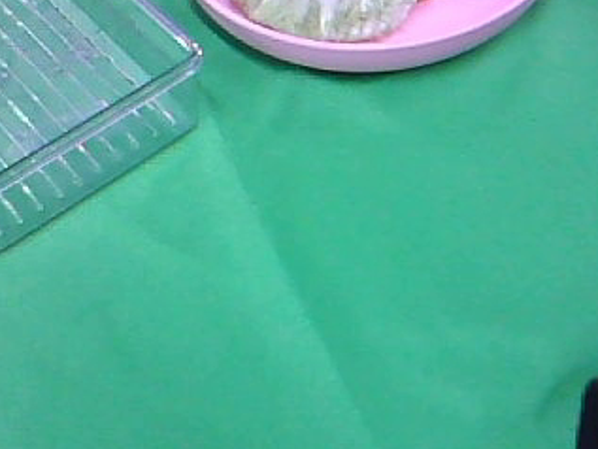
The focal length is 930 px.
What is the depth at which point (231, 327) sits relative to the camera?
390mm

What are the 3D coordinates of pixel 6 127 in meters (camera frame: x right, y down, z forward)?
(-0.144, -0.048, 0.454)

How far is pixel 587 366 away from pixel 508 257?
0.056 metres

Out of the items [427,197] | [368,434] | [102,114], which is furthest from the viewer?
[427,197]

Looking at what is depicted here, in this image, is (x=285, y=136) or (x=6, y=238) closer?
(x=6, y=238)

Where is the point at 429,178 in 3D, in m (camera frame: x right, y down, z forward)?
(0.060, -0.021, 0.430)

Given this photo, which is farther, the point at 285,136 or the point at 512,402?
the point at 285,136

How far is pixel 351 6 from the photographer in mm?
464

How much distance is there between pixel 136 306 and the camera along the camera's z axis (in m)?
0.396

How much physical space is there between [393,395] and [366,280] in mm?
53

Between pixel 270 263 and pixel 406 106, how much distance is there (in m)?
0.110

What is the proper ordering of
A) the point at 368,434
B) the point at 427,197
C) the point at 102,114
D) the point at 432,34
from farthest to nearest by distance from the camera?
1. the point at 432,34
2. the point at 427,197
3. the point at 102,114
4. the point at 368,434

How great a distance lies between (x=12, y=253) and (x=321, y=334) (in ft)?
0.472

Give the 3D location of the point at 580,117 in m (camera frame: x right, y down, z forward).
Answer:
(0.133, -0.051, 0.447)

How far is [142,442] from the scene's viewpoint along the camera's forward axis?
36.3cm

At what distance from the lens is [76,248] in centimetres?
41.4

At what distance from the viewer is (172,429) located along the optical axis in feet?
1.200

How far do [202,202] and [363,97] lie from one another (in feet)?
0.321

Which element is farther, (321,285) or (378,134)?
(378,134)

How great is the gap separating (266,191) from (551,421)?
157 millimetres

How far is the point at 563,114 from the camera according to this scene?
0.449m

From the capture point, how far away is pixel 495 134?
443 millimetres

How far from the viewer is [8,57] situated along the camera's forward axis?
0.480 meters
